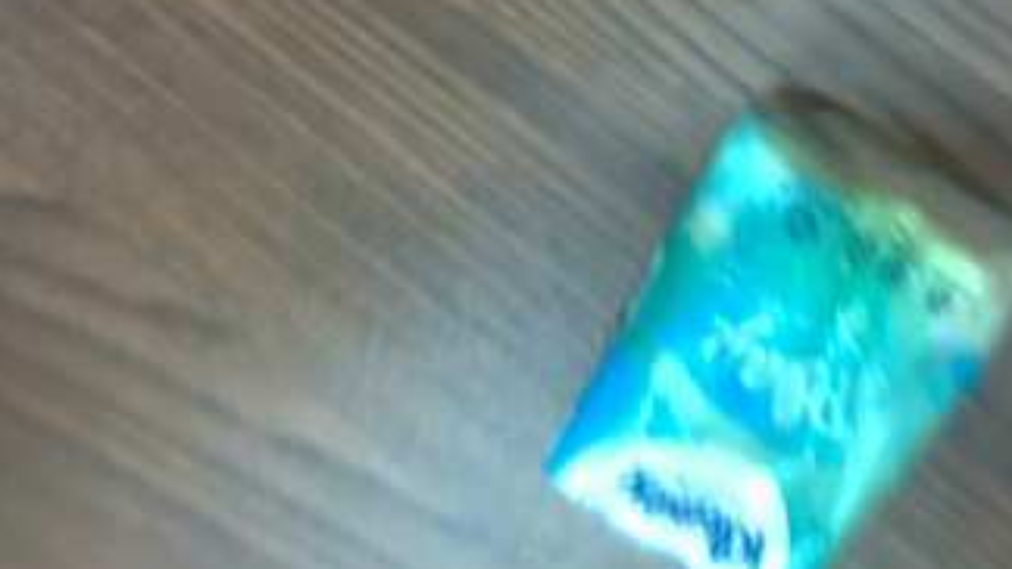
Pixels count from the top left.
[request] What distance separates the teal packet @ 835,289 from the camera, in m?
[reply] 0.146 m
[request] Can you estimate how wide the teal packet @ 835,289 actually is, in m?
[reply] 0.048 m
